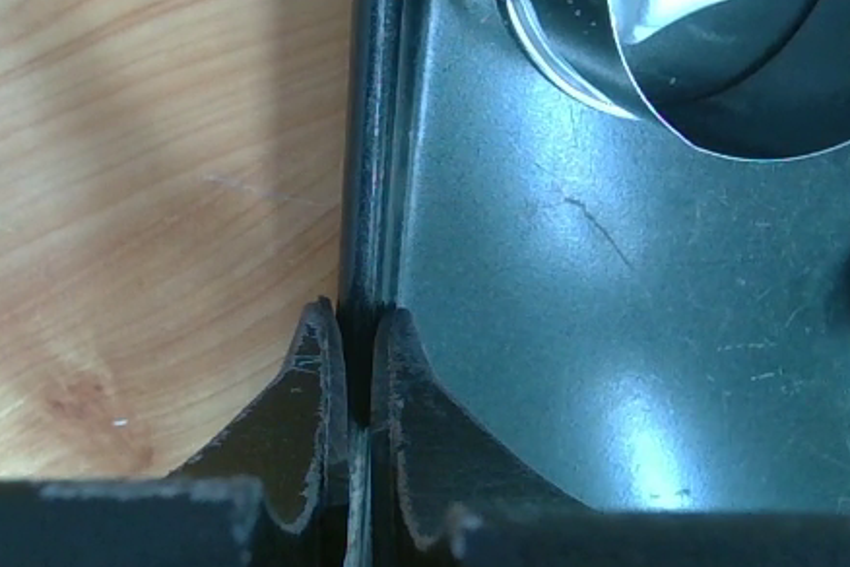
> Robot, how far forward along the tool axis is the tray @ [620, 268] from your fingertips?
A) 2 cm B) 13 cm C) 7 cm D) 4 cm
A)
> Is the gripper pointing at the tray tightly enough, meaning within 2.2 cm?
A) Yes B) No
B)
